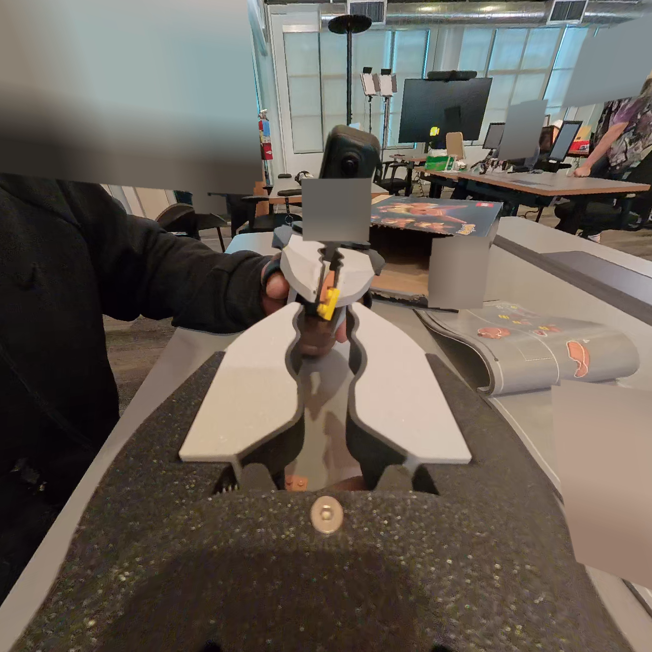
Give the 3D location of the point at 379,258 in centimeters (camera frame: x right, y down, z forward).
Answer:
(4.4, -5.6, 22.6)

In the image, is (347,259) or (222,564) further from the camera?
(347,259)

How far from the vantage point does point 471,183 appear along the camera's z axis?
2697mm

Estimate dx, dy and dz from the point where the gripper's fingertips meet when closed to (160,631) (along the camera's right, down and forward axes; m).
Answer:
(-0.022, 0.051, -0.107)

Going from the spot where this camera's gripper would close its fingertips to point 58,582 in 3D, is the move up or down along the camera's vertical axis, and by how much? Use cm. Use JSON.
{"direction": "down", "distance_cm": 5.1}

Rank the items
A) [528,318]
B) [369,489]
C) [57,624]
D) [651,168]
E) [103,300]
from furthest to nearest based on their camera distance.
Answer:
[651,168] > [103,300] > [528,318] > [369,489] > [57,624]

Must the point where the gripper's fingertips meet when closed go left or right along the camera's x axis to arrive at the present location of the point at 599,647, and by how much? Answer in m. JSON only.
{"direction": "right", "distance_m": 0.040}

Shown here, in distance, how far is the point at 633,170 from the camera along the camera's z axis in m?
2.198

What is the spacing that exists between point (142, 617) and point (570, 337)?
0.316 meters

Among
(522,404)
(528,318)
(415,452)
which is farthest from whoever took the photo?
(528,318)

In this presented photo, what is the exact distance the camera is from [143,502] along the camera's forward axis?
5.4 cm

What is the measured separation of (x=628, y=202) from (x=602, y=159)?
0.578m

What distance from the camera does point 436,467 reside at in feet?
0.202

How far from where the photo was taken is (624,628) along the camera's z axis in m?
0.127

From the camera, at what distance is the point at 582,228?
87.38 inches

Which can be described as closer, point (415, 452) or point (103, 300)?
point (415, 452)

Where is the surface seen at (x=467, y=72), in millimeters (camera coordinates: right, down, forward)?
(2380, -4271, 4615)

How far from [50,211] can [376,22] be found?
6497 millimetres

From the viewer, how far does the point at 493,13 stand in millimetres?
4579

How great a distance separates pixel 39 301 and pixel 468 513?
293 millimetres

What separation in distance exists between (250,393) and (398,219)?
0.453 metres

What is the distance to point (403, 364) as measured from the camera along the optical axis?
0.090m

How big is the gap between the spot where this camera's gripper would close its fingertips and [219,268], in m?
0.225

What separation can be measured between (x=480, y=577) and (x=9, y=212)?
336 millimetres

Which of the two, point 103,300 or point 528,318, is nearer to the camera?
point 528,318

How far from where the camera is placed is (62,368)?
21.2cm

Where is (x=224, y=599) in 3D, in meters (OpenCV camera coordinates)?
(-0.015, 0.040, 0.040)
